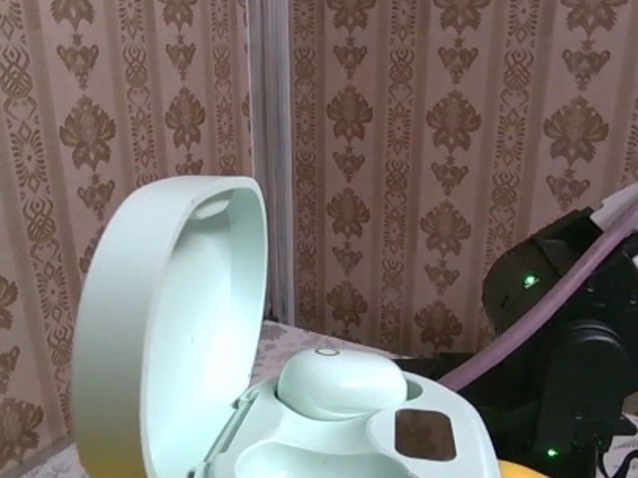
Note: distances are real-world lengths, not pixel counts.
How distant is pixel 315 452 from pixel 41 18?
0.59 meters

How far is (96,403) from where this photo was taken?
0.07 m

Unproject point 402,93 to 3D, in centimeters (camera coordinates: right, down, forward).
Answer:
(10.3, -17.9, 76.5)

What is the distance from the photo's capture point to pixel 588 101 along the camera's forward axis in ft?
2.15

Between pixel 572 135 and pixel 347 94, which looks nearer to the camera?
pixel 572 135

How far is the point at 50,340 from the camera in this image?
0.62 meters

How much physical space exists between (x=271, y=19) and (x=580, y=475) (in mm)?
692

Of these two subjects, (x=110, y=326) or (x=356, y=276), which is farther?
(x=356, y=276)

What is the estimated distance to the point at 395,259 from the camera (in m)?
0.83

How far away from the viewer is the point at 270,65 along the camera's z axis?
2.707 feet

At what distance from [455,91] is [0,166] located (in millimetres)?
490

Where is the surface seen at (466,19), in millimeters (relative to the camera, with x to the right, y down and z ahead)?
(167, -248, 703)

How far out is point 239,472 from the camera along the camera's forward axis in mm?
79

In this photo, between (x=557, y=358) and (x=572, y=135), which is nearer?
(x=557, y=358)

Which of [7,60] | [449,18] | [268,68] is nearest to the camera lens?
[7,60]

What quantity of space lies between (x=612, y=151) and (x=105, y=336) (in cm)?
68.8

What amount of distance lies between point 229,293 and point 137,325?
4.8 cm

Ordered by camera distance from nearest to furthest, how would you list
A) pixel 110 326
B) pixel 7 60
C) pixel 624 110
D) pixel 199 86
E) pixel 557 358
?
pixel 110 326 → pixel 557 358 → pixel 7 60 → pixel 624 110 → pixel 199 86

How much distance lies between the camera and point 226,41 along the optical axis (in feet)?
2.58

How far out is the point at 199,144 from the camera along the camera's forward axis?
30.47 inches

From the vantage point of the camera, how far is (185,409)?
92mm

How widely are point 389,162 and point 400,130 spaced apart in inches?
1.69

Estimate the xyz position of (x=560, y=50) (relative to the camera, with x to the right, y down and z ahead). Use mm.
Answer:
(259, -201, 659)
